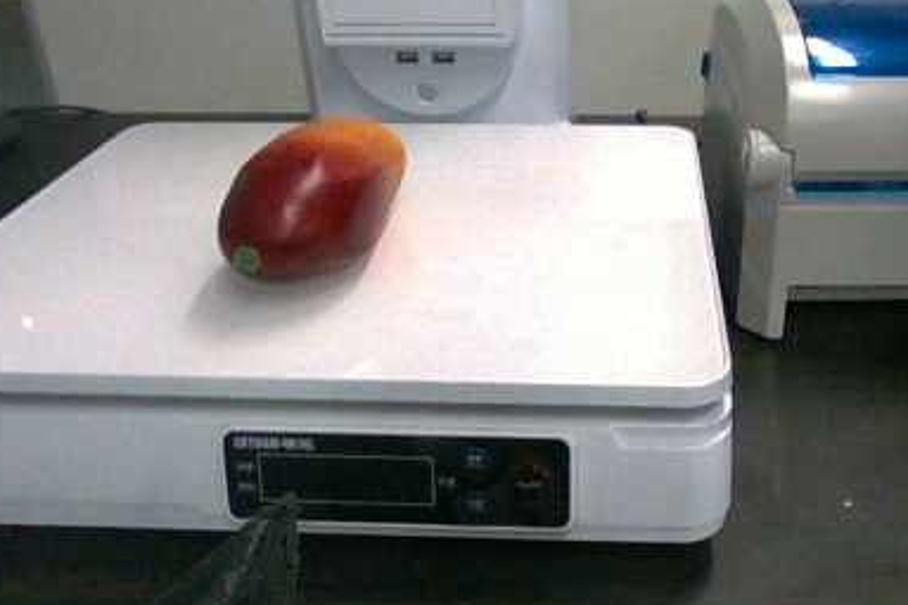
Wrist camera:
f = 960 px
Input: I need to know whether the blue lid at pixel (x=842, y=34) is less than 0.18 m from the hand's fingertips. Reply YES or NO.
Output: NO
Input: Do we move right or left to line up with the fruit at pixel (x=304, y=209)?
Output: left
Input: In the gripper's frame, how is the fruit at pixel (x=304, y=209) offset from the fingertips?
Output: 0.125 m to the left, 0.085 m down, 0.273 m forward
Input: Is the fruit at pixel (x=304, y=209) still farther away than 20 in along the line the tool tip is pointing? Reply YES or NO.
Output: NO
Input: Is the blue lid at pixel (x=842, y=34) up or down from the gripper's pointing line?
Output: down
